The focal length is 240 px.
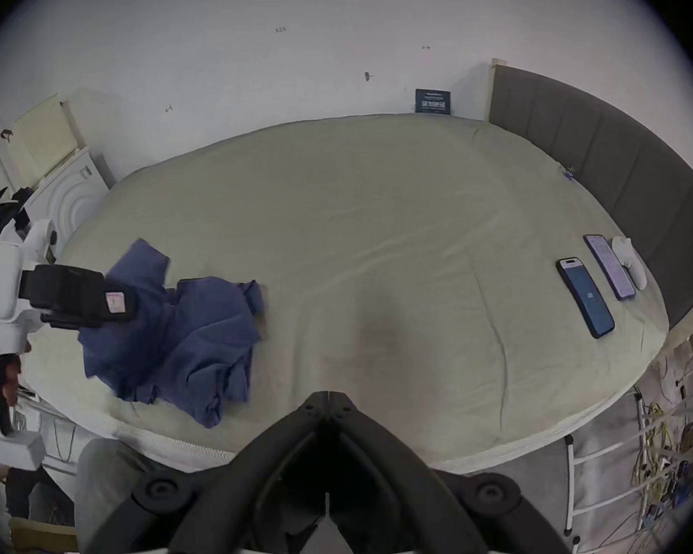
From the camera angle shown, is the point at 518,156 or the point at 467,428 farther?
the point at 518,156

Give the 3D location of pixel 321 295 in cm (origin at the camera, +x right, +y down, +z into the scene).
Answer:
(-3.2, 2.4, 30.5)

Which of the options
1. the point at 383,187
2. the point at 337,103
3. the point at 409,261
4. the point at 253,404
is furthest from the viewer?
the point at 337,103

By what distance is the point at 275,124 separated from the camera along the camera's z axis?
0.946 m

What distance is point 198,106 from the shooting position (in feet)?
2.681

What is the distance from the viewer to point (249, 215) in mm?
434

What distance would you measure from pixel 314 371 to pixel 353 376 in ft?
0.138

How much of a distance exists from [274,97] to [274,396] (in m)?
1.165

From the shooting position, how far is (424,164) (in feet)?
1.709

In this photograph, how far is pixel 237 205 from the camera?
0.470 m

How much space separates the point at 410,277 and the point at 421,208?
16.2 centimetres

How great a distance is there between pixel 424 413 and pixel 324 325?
151 mm

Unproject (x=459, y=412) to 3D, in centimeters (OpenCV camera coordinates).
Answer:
(11.9, 13.7, 20.3)

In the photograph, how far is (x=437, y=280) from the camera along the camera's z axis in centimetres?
30.7

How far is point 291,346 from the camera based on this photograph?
26.3 centimetres

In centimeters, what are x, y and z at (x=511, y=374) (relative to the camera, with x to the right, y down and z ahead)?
(19.2, 10.9, 21.8)

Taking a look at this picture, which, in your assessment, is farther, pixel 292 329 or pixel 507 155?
pixel 507 155

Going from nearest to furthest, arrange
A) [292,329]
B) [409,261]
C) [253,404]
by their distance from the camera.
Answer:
[253,404] → [292,329] → [409,261]

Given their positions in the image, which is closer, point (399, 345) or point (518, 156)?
point (399, 345)

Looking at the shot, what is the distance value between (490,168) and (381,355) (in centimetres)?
55.2

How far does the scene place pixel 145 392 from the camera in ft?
0.664

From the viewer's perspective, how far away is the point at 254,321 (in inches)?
11.21

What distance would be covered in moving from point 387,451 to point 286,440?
0.108 feet
